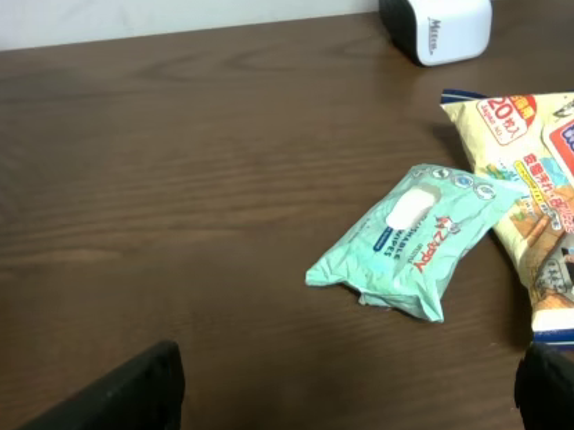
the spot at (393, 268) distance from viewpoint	232 mm
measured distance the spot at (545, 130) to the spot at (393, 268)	145 mm
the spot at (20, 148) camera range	392 mm
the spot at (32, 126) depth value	415 mm
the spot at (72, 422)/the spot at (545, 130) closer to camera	the spot at (72, 422)
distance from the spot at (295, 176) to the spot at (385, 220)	99 mm
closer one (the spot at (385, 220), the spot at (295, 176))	the spot at (385, 220)
